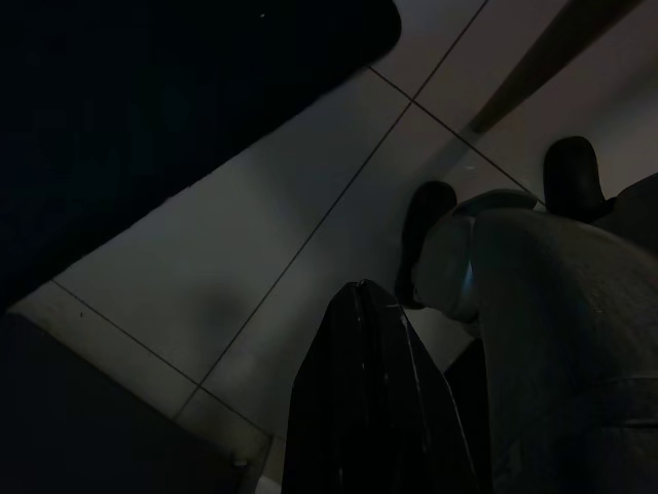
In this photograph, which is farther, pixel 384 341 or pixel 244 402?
pixel 244 402

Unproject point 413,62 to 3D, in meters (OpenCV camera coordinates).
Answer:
(0.125, -0.269, 0.595)

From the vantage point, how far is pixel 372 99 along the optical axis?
0.61m

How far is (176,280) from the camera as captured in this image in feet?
2.25

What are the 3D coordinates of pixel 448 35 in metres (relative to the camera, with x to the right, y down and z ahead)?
(0.172, -0.302, 0.584)

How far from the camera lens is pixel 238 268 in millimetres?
678

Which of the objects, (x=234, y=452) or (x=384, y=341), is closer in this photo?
(x=384, y=341)

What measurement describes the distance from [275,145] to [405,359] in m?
0.59

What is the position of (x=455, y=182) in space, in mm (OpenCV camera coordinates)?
(195, -100, 628)

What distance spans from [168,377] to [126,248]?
0.764 ft

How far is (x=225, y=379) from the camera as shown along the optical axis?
719 mm

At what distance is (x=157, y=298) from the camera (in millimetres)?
691

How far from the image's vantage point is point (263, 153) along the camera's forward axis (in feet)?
2.09

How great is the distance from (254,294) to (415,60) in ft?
1.44

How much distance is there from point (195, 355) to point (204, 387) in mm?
61

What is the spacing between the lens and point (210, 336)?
703mm

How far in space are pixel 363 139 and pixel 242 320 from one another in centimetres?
35.5

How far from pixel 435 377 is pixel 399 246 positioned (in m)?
0.59

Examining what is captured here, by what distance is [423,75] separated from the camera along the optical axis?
1.961 feet

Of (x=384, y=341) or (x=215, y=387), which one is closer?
(x=384, y=341)

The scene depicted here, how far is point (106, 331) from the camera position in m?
0.70
